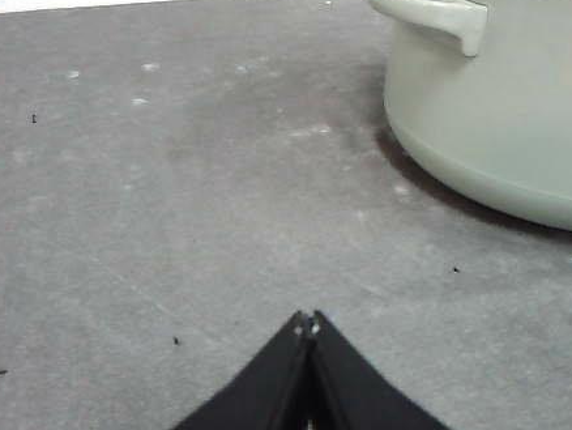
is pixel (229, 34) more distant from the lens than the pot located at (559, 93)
Yep.
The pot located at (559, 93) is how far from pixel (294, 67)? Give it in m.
0.295
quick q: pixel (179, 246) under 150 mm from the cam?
Nope.
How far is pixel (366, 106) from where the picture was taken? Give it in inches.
18.4
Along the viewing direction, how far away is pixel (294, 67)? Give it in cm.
53.1
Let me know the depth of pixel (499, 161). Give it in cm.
30.7
